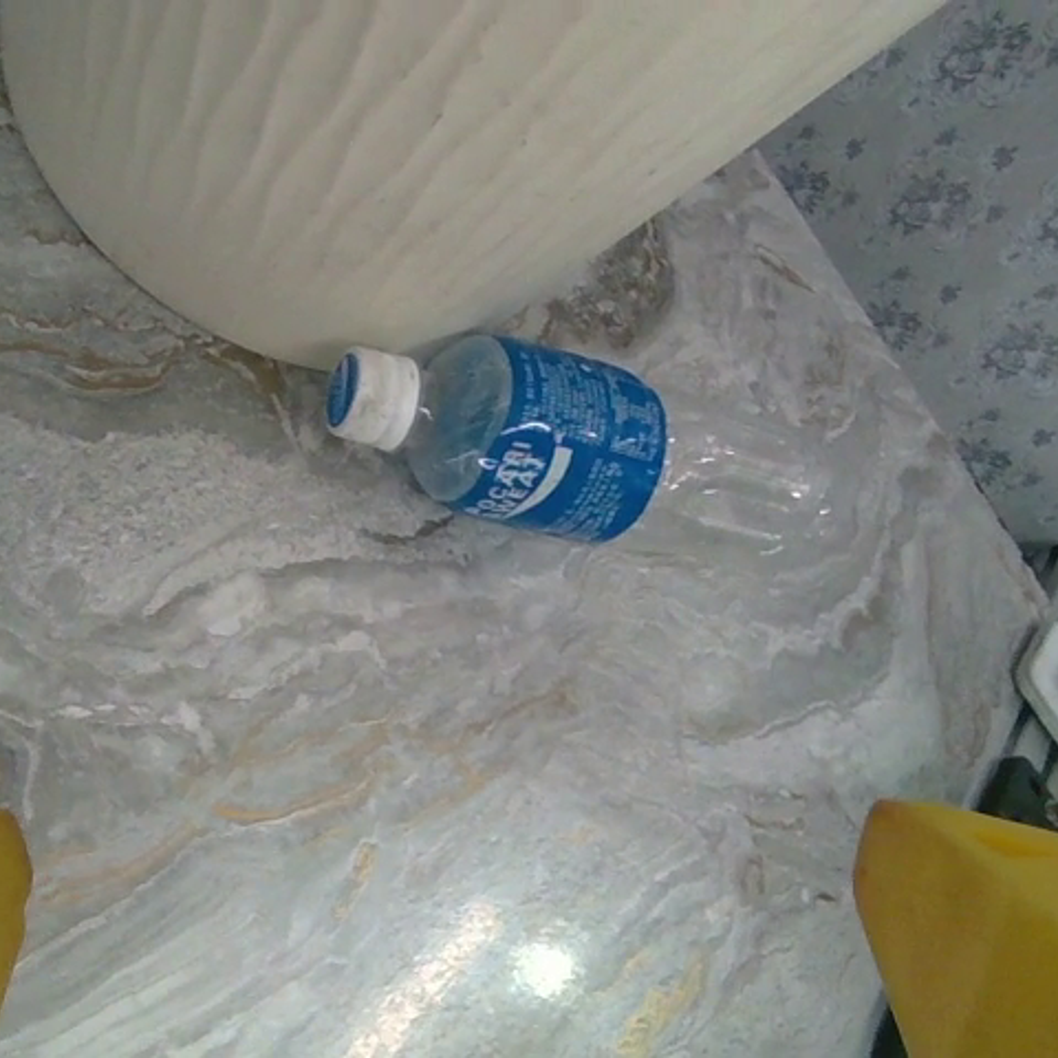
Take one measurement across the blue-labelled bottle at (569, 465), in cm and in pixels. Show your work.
True size ≈ 6.2 cm
Opposite edges: (552, 535), (595, 361)
Apparent size = √((595 - 552)² + (535 - 361)²) = 179 px
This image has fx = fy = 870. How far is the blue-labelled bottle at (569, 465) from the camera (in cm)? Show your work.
Distance = focal length · true size / apparent size = 870 · 6.2 / 179 = 30.1 cm
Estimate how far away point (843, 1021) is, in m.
0.346
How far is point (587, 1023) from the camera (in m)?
0.289
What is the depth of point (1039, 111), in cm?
49.8
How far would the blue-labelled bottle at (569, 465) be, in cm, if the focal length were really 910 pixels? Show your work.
Distance = focal length · true size / apparent size = 910 · 6.2 / 179 = 31.5 cm
